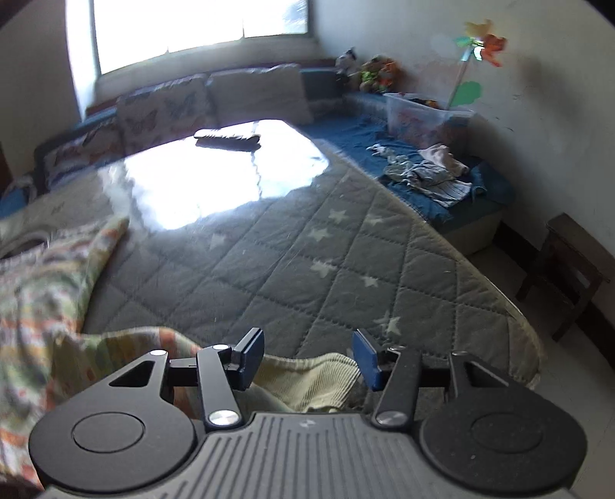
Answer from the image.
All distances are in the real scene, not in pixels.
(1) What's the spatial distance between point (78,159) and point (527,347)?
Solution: Just about 2091 millimetres.
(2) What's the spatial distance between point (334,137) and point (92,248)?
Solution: Just about 1407 millimetres.
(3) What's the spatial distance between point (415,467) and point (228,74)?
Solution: Just about 1959 millimetres.
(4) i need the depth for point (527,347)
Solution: Point (527,347) sits about 167 millimetres away.
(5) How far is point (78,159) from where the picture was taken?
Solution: 1267 millimetres.
